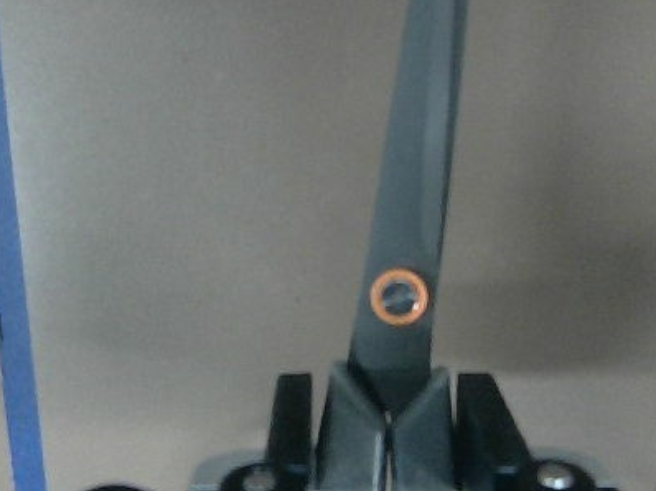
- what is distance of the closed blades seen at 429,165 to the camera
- 14.1 cm.
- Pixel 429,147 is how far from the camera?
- 14.2 cm.
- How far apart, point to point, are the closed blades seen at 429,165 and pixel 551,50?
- 5.2 cm.
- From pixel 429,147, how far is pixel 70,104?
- 9.9 cm.
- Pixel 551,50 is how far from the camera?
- 17.1 cm.
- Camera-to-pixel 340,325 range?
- 19.1 cm.
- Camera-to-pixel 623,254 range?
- 17.7 cm.
